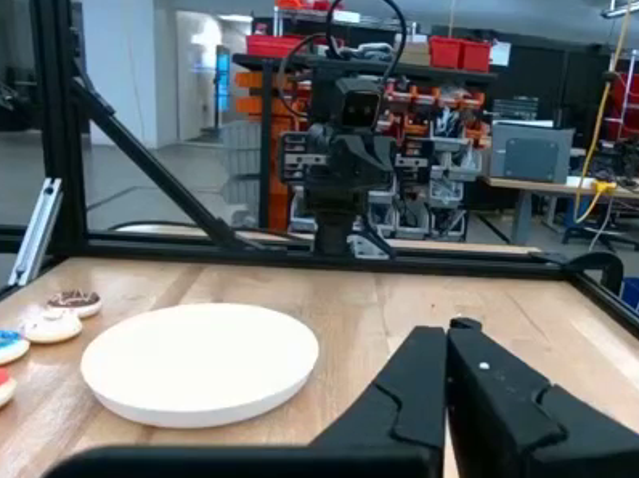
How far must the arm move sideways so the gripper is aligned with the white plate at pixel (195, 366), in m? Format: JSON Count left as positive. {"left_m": 0.180}
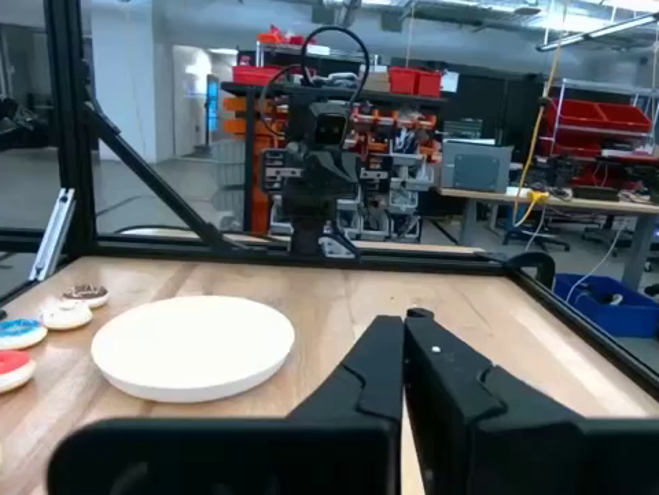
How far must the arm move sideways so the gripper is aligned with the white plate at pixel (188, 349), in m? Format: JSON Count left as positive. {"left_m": 0.180}
